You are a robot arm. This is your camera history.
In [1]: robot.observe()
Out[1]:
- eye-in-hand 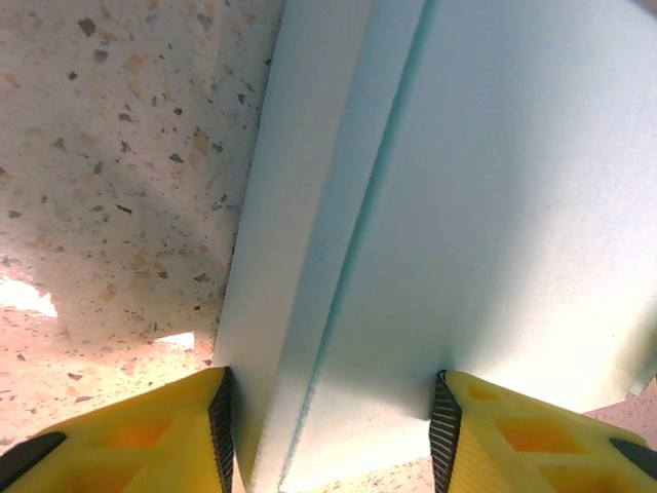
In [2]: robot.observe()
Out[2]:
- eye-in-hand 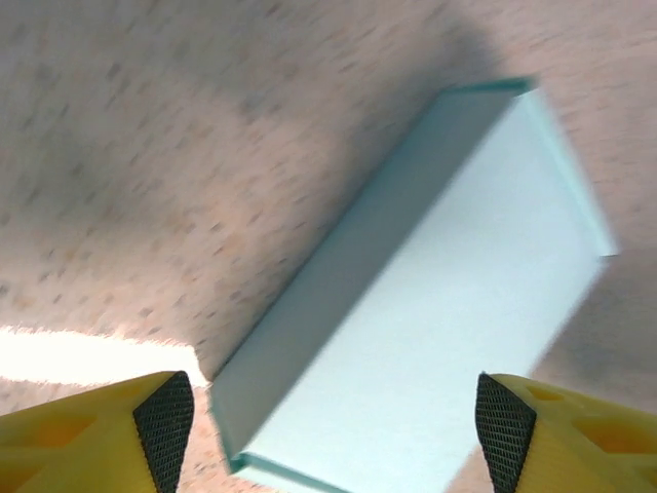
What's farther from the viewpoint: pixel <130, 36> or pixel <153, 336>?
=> Pixel <153, 336>
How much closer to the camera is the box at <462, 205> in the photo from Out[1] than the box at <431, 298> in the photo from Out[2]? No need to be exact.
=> 56 mm
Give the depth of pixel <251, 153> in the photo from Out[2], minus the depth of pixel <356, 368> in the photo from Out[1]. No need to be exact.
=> 53 mm
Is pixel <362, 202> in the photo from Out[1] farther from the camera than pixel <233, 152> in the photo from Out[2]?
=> No
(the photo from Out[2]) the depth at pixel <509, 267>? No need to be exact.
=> Approximately 150 mm
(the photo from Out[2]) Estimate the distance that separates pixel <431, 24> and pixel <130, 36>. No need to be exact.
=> Approximately 108 mm
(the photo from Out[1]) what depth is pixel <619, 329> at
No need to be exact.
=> Approximately 143 mm
